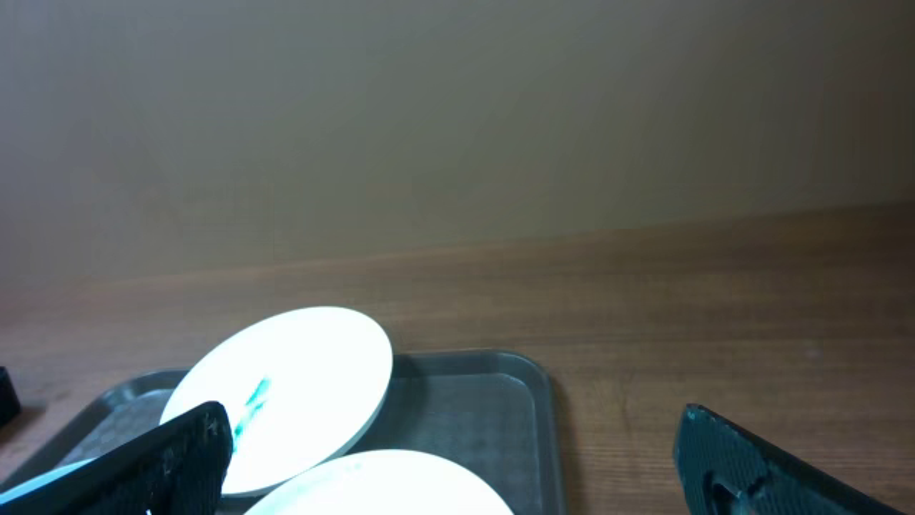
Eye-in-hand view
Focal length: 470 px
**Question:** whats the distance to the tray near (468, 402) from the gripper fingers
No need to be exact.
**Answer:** approx. 28 cm

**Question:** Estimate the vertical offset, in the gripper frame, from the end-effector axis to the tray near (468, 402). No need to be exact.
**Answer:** down 18 cm

